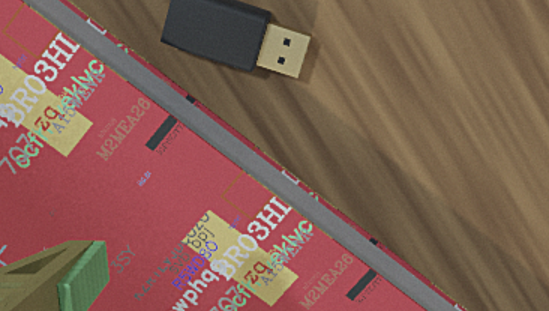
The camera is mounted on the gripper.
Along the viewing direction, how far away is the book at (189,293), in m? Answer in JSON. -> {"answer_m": 0.235}
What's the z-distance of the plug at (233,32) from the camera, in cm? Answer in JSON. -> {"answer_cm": 22.1}
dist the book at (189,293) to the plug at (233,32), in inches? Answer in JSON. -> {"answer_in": 2.8}
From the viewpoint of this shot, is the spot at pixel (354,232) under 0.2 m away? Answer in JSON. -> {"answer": false}
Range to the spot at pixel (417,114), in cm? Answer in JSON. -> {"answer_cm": 23.2}
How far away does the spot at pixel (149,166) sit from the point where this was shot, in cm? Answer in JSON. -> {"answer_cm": 22.4}
